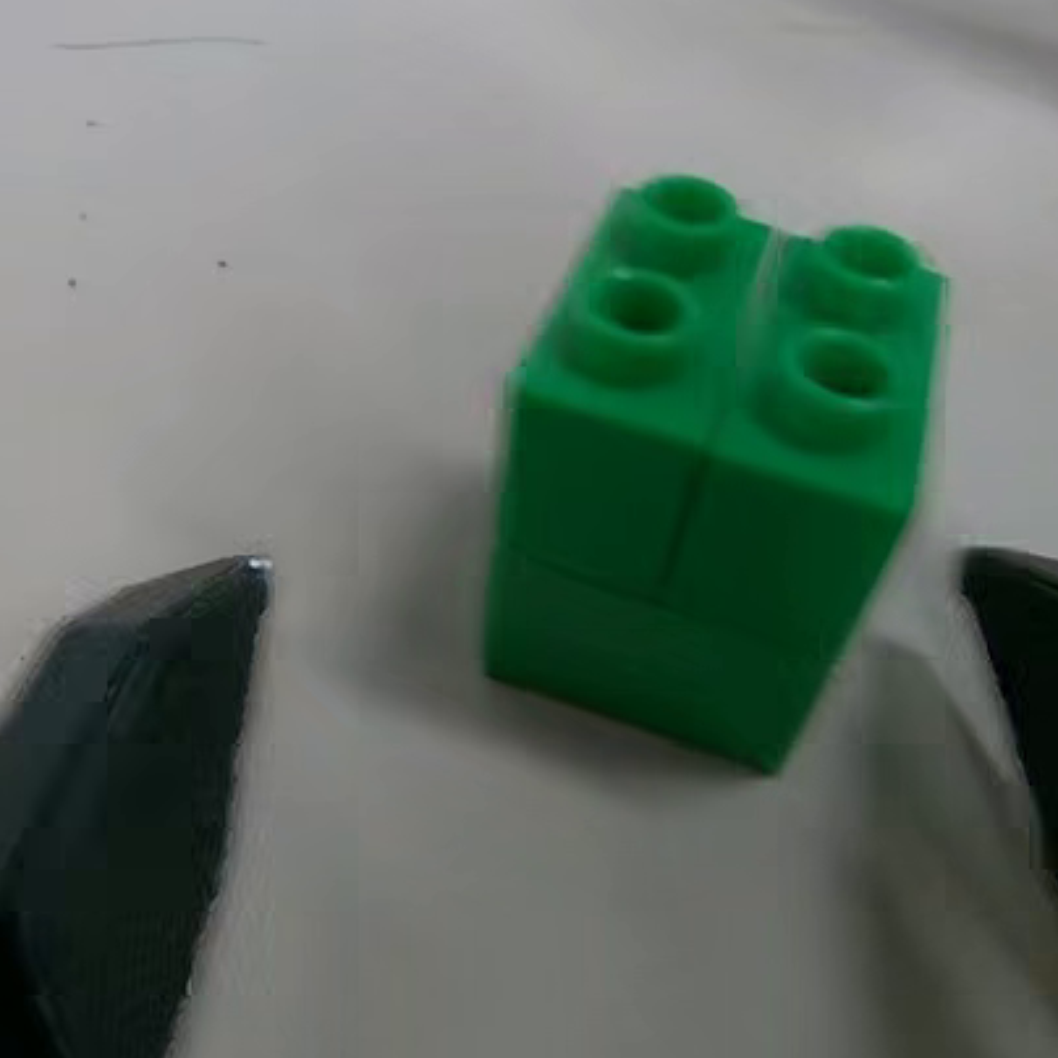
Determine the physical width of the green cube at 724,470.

The green cube at 724,470: about 32 millimeters.

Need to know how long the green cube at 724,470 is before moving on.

50 millimeters or so.

